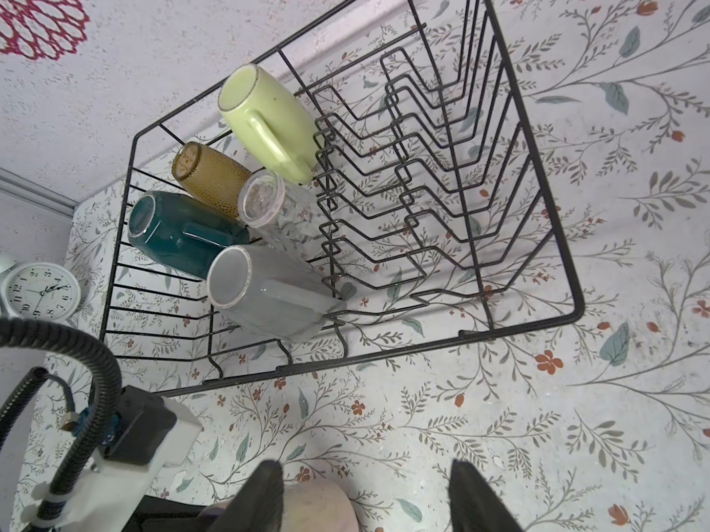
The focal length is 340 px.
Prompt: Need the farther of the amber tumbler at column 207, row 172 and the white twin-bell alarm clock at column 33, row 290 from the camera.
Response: the white twin-bell alarm clock

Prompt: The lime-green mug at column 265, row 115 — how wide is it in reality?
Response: approx. 0.074 m

